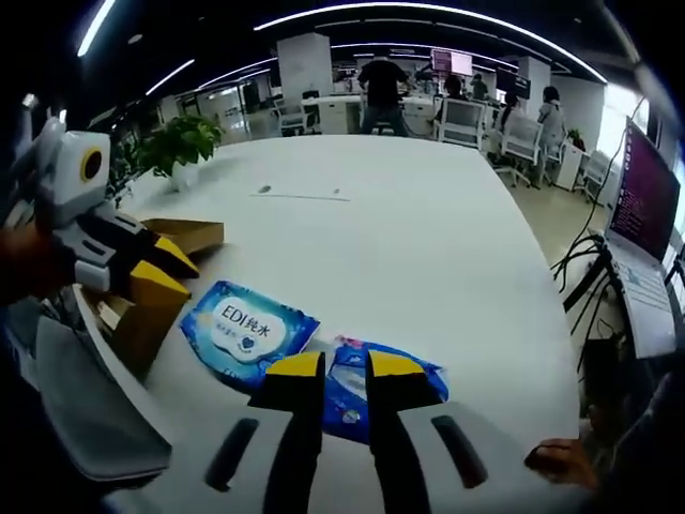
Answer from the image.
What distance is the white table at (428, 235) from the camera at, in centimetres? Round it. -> 40cm
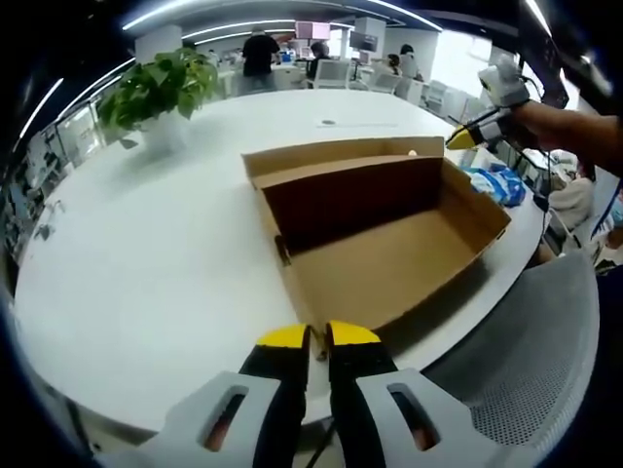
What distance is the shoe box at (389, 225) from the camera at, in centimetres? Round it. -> 29cm
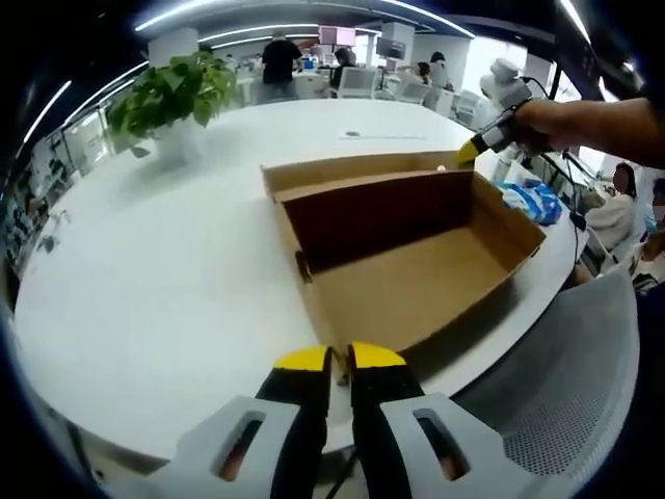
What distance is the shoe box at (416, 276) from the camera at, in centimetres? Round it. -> 25cm
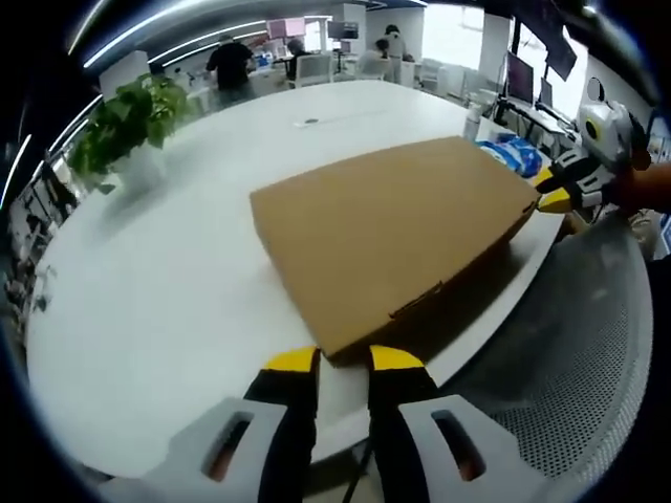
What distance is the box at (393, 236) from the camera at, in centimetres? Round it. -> 15cm
